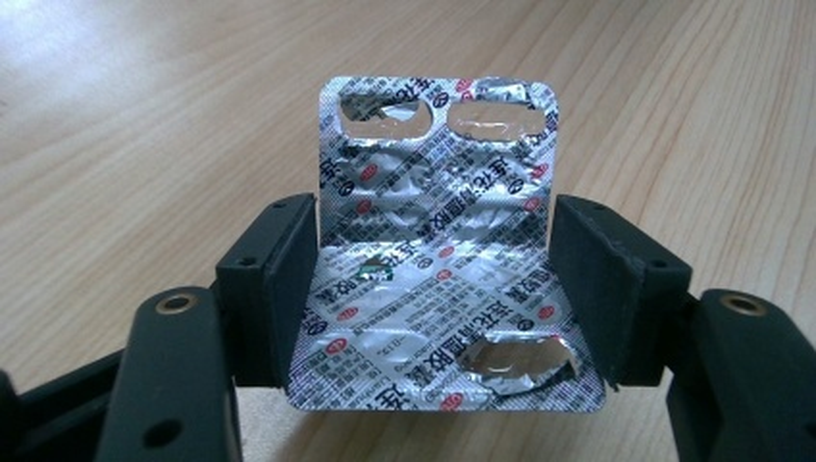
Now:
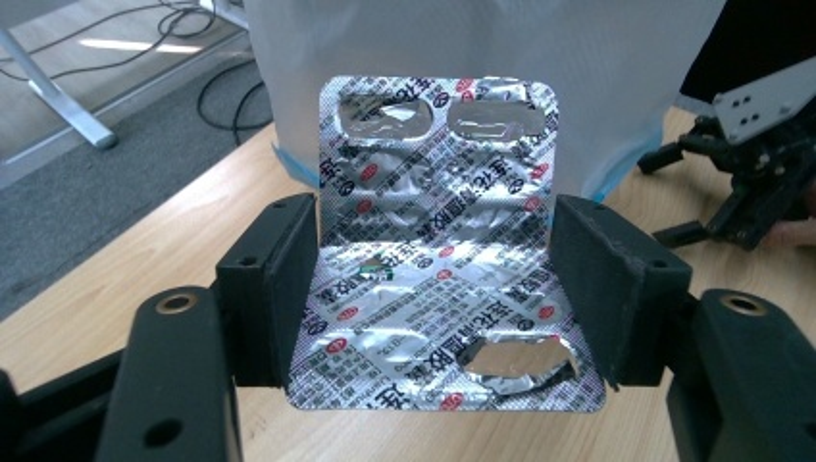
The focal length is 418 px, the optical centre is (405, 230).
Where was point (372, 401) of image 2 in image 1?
moved
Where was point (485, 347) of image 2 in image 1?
moved
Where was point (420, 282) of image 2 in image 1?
moved
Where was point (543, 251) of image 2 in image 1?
moved
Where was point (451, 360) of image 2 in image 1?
moved
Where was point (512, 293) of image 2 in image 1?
moved
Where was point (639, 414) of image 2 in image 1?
[760, 96]
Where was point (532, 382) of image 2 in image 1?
moved
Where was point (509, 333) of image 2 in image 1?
moved
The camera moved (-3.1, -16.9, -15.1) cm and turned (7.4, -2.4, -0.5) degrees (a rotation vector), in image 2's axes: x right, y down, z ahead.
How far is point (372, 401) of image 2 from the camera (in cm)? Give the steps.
In image 1: it moved, so can't triangulate
Depth by eye ≈ 8.8 cm
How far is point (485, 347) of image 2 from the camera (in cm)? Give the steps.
In image 1: it moved, so can't triangulate
Depth by eye ≈ 9.4 cm
